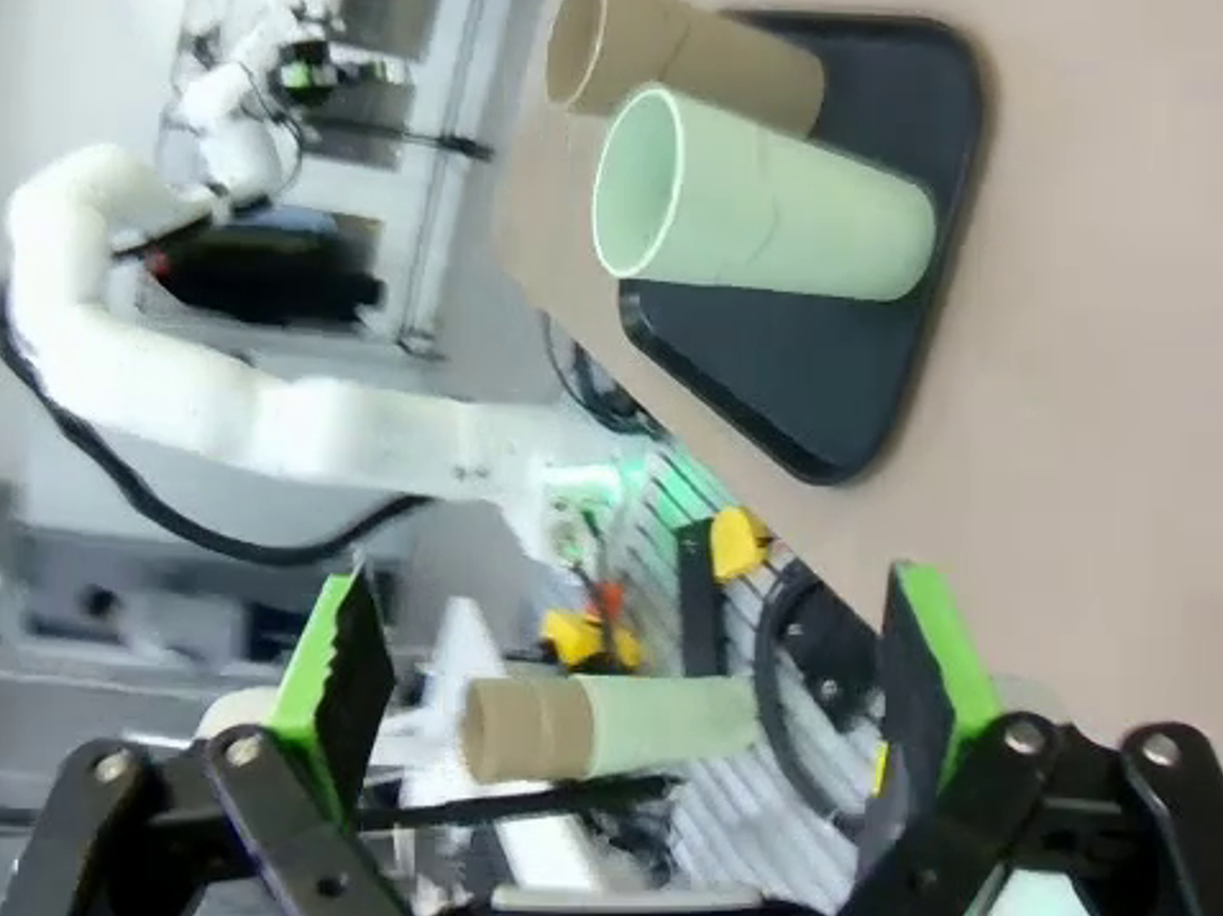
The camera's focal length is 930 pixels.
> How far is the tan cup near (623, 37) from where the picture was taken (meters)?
Somewhere near 0.479 m.
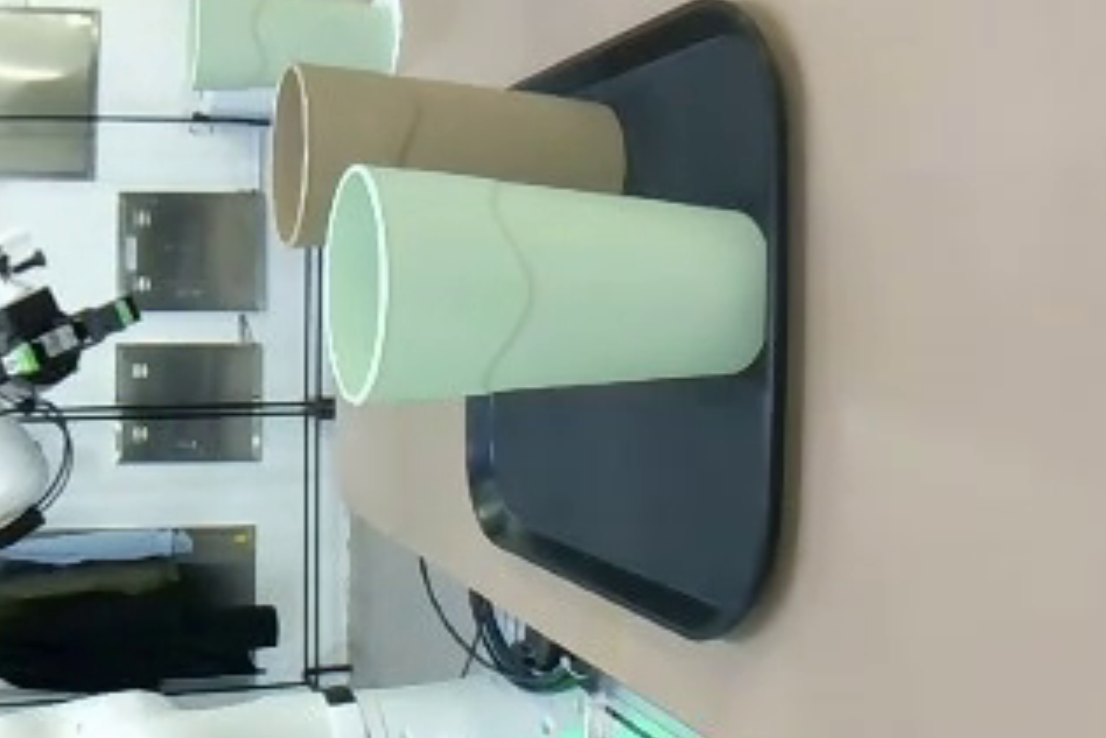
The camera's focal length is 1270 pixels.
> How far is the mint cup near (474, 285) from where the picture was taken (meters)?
Somewhere near 0.424 m.
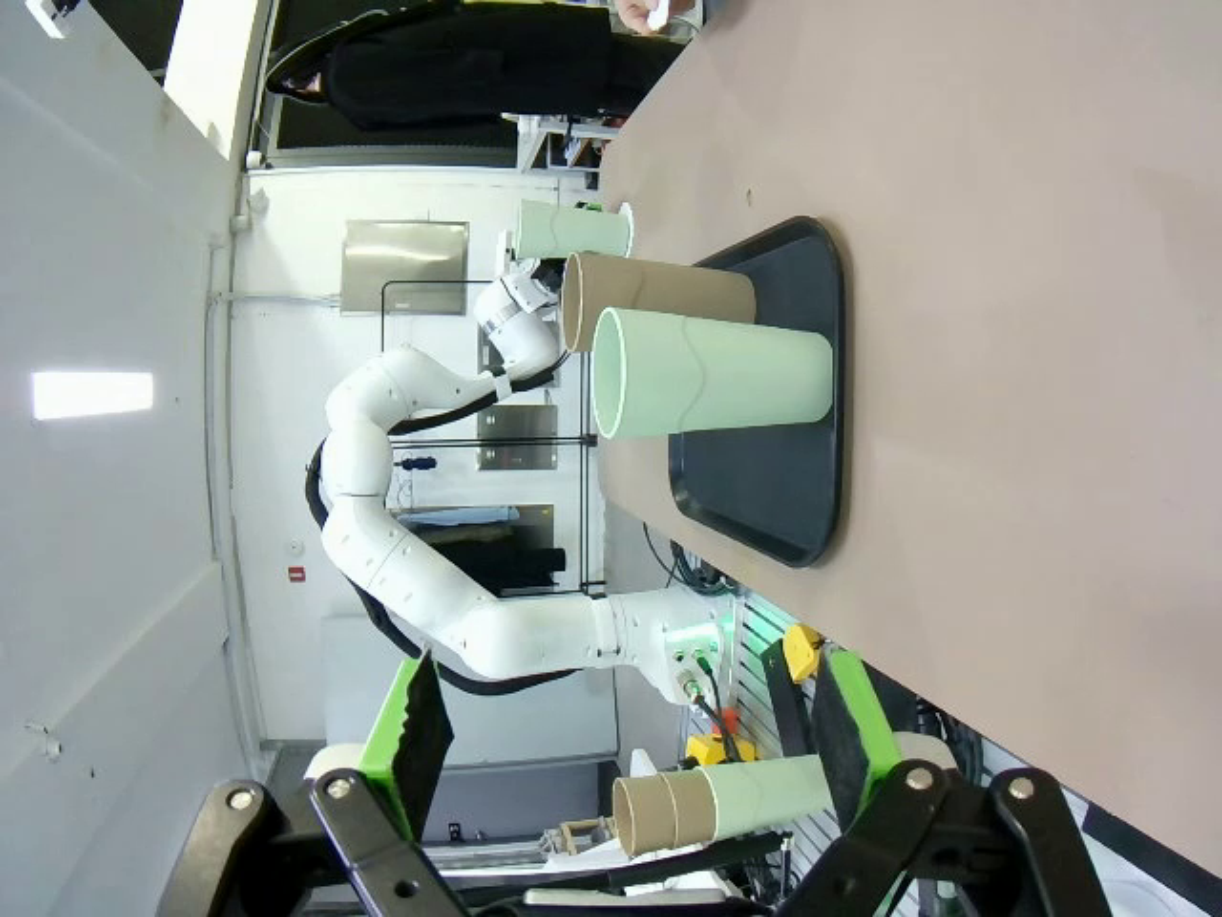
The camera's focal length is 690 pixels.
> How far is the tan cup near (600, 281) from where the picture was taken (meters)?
Somewhere near 0.538 m.
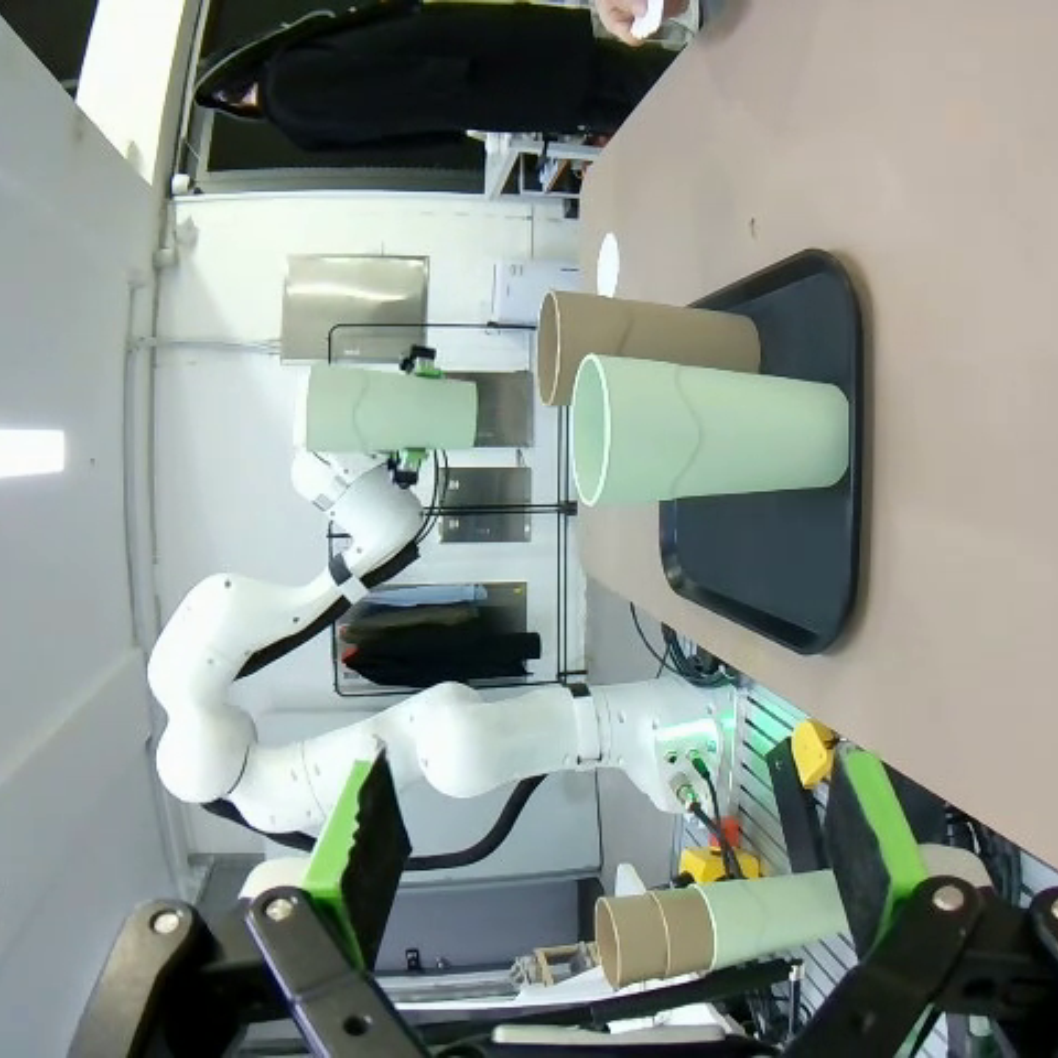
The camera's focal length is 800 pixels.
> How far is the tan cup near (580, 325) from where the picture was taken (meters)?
Somewhere near 0.538 m.
